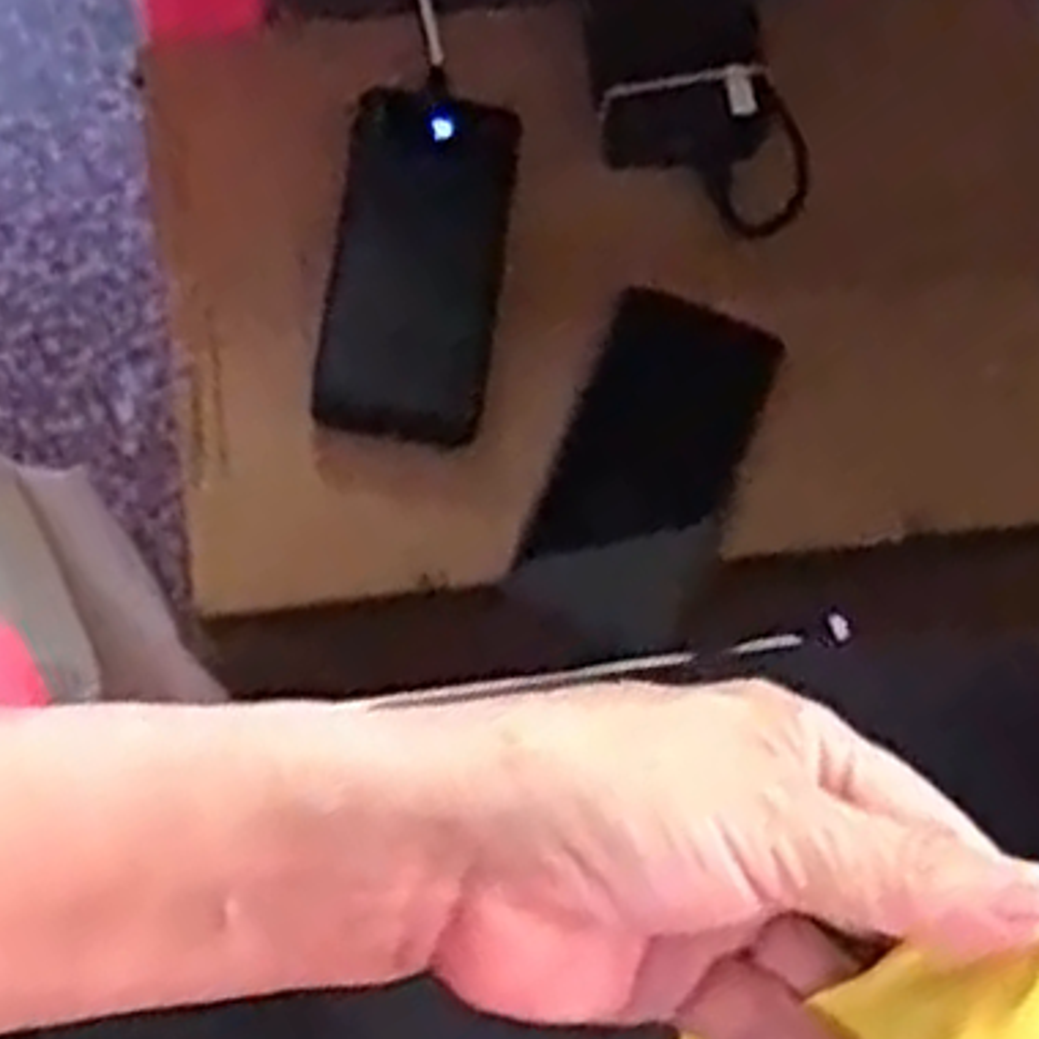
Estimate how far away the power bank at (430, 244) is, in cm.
79.7
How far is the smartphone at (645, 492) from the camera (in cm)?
79.2
